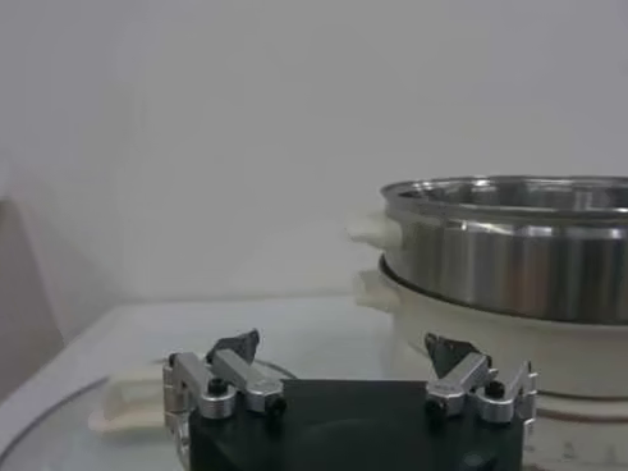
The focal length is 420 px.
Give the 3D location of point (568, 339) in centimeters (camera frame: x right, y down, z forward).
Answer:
(17.0, 6.9, 27.3)

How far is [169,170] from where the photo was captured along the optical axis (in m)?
0.70

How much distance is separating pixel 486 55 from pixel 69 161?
27.46 inches

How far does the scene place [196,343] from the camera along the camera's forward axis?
599 millimetres

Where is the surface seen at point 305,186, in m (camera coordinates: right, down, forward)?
(-0.015, -0.083, 0.713)

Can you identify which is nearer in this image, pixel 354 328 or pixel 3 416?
pixel 3 416

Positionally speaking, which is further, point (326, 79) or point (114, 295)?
point (114, 295)

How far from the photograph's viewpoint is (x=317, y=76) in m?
0.67

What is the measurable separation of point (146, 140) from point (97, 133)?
77 mm

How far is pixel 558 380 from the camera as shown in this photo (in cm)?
28.2

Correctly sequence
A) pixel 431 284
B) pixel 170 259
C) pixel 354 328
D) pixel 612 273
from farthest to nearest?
pixel 170 259, pixel 354 328, pixel 431 284, pixel 612 273

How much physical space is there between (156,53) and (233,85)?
0.12 m

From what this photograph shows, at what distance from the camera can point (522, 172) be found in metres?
0.71

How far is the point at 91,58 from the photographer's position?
65.7cm

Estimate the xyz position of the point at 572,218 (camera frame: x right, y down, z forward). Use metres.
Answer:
(0.167, -0.011, 0.265)

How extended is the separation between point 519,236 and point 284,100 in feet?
1.62

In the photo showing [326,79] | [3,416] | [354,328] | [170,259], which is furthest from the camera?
[170,259]

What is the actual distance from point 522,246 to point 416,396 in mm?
162

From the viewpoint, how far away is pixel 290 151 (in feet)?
2.29

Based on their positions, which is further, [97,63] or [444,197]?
[97,63]

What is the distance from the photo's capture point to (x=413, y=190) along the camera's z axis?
0.48 m

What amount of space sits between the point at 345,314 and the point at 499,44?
1.622 feet

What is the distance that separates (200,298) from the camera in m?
0.75
